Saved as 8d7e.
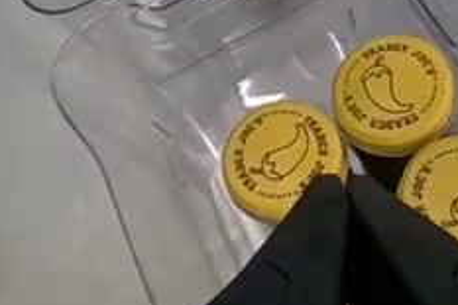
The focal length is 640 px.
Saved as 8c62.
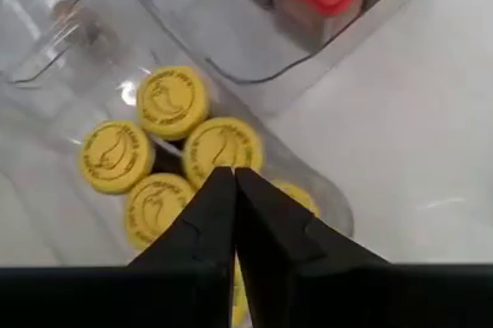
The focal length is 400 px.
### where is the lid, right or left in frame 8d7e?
right

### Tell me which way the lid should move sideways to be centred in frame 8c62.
right

